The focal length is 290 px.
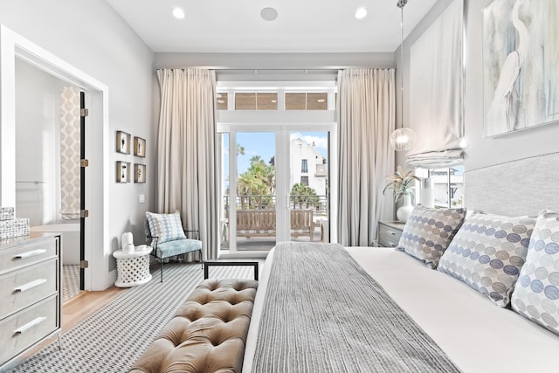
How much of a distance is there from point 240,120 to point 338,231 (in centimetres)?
220

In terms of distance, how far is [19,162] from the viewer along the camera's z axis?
308cm

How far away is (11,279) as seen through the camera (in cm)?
162

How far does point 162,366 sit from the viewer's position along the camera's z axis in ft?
3.75

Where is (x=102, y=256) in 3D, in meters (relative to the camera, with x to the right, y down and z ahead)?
(-1.88, 0.74, 3.09)

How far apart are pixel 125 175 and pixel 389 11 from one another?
361cm

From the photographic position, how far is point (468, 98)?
2559 mm

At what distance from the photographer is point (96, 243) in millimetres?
3068

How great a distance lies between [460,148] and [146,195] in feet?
12.5

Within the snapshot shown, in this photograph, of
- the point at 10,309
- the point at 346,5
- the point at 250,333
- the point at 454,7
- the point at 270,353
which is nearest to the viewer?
the point at 270,353

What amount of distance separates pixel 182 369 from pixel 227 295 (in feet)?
2.31

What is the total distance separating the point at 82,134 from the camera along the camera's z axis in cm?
306

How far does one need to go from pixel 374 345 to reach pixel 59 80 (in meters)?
4.33

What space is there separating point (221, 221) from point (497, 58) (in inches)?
146

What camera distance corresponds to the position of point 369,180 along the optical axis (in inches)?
163

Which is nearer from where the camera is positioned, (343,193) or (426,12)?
(426,12)

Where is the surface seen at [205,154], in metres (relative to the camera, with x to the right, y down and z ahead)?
(-1.06, -0.46, 4.18)

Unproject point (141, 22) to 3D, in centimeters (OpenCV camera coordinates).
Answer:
(-167, -199, 351)

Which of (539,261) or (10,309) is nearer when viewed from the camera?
(539,261)

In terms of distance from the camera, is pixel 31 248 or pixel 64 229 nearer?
pixel 31 248

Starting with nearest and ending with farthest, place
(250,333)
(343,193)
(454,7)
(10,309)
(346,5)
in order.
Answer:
(250,333) → (10,309) → (454,7) → (346,5) → (343,193)

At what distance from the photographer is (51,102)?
3441mm

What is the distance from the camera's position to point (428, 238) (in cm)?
204
